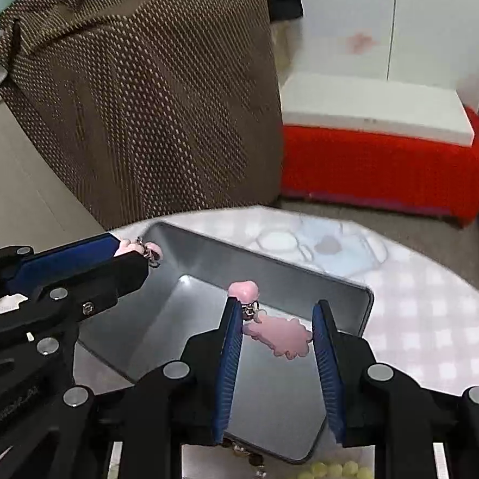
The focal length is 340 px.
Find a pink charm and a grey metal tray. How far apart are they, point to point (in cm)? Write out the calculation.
Pink charm: at (286, 336), depth ≈ 12.1 cm
Grey metal tray: at (277, 412), depth ≈ 18.2 cm
Gap in the image plane ≈ 7.2 cm
Depth gap = 18.2 - 12.1 = 6.1 cm
Total distance = √(gap in the image plane² + depth gap²) = √(7.2² + 6.1²) = 9.4 cm
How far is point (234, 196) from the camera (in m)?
0.788
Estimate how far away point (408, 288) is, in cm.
23.1
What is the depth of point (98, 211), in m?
0.873
